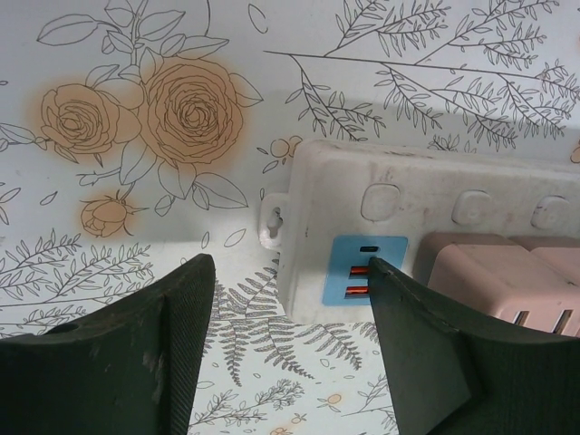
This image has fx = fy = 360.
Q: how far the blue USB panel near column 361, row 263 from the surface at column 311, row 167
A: Roughly 4.6 centimetres.
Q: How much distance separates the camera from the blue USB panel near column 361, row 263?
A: I'd say 14.6 centimetres.
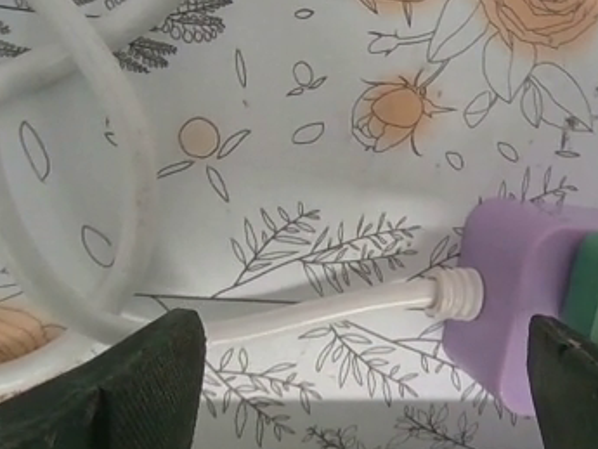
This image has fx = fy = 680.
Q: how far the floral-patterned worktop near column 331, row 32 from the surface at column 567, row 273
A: Roughly 7.9 centimetres.
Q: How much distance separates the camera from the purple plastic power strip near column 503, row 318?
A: I'd say 15.7 centimetres.
